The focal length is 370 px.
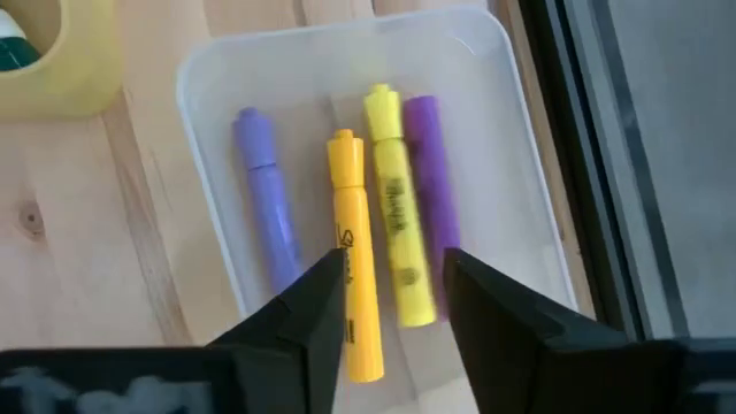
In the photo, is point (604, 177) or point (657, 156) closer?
point (604, 177)

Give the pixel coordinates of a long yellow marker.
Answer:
[354,276]

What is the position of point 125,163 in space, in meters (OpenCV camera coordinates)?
(-0.112, -0.020, 0.173)

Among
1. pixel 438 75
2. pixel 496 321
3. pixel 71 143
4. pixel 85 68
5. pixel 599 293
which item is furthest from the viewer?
pixel 599 293

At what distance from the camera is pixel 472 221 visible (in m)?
0.217

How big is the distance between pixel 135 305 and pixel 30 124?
0.092m

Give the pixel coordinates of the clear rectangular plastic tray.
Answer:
(506, 151)

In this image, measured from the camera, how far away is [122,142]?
6.83 inches

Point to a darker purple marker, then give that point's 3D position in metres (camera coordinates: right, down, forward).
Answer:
(424, 162), at (0.031, -0.023, 0.199)

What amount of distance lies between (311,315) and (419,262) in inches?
5.22

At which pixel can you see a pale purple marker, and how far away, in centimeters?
(262,196), 17.5 centimeters

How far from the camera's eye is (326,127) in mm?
197

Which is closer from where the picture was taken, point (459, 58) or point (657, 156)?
point (459, 58)

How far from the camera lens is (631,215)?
0.239 m

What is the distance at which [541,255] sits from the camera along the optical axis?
0.229 meters

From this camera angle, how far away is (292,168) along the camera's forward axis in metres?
0.192

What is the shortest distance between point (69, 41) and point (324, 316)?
5.16 inches

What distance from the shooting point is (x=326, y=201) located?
0.195 m

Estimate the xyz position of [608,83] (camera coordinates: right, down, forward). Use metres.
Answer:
(0.157, -0.079, 0.240)

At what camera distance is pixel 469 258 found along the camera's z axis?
0.098 meters

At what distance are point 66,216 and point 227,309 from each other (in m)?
0.082
